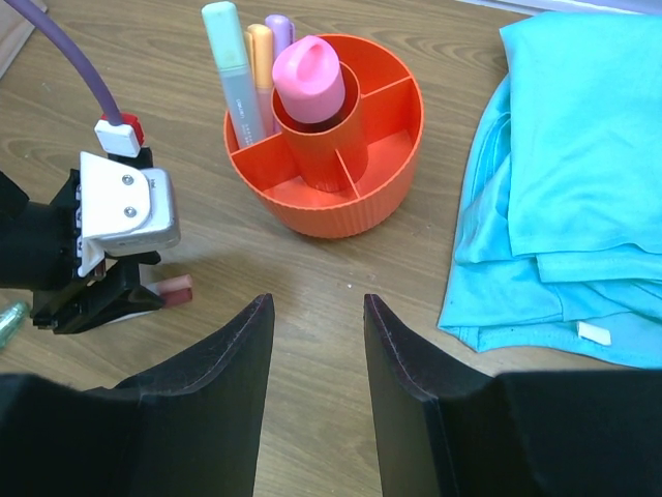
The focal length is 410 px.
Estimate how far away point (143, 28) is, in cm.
47.7
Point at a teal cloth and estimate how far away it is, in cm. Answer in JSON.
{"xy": [560, 235], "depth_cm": 32.7}
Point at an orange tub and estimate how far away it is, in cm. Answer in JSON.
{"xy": [332, 183], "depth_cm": 33.9}
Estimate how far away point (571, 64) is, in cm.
36.1
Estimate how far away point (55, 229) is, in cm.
24.9
